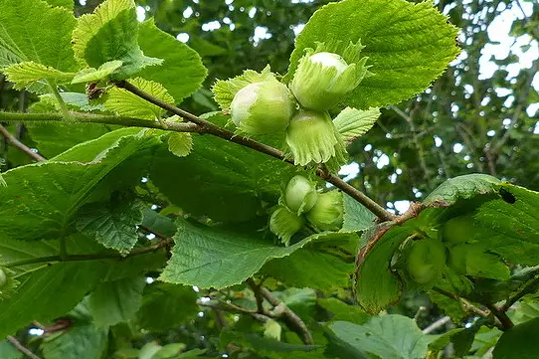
I'd like to know the width of the unripe nut at (263, 107). [centimeters]
1.6 centimeters
